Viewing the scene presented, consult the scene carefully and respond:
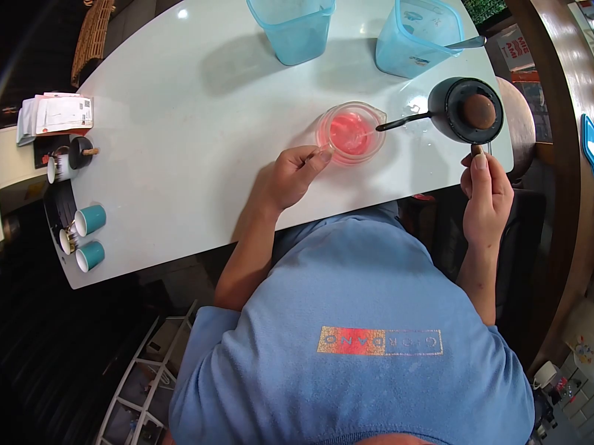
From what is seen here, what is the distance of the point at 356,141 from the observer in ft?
1.163

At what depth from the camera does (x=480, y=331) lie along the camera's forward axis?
0.150 meters

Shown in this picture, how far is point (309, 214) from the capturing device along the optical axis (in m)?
0.405

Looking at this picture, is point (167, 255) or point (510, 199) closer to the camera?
point (510, 199)

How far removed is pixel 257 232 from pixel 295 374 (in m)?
0.221

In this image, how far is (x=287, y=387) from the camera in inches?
5.38

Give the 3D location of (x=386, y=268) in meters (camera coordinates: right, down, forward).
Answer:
(0.102, 0.053, 0.246)

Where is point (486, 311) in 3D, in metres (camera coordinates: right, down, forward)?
(0.278, 0.133, 0.232)

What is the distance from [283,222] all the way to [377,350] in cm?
30.0

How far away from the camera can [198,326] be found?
295 millimetres

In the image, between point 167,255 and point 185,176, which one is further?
point 167,255

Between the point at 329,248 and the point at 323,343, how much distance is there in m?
0.150

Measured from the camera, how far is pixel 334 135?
1.146 ft

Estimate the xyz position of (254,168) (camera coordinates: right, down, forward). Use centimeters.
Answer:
(-7.5, -9.4, 38.3)

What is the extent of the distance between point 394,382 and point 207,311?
0.975 feet

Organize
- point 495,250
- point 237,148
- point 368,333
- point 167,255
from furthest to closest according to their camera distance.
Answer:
point 167,255 > point 237,148 > point 495,250 > point 368,333

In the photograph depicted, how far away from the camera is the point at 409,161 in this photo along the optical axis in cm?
35.9

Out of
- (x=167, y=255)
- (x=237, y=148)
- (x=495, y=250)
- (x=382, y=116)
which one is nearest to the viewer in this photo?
(x=495, y=250)

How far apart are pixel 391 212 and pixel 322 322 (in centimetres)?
48.1

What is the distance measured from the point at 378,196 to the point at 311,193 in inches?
4.57

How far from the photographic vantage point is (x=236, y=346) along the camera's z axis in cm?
18.3

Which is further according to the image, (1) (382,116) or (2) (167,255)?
(2) (167,255)

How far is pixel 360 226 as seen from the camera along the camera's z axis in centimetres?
33.2
